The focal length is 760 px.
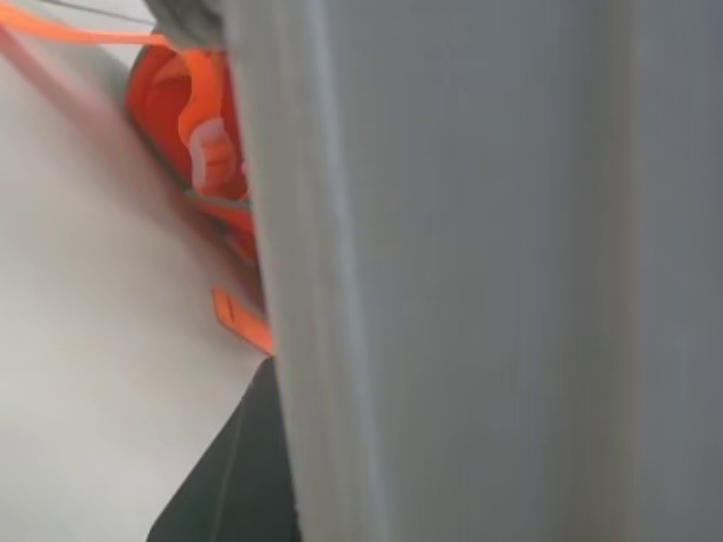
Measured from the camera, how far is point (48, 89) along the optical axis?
0.332m

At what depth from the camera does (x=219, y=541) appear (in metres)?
0.064

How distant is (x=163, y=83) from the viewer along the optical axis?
1.291ft

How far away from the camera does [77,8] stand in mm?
381

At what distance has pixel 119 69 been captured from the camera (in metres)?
0.391
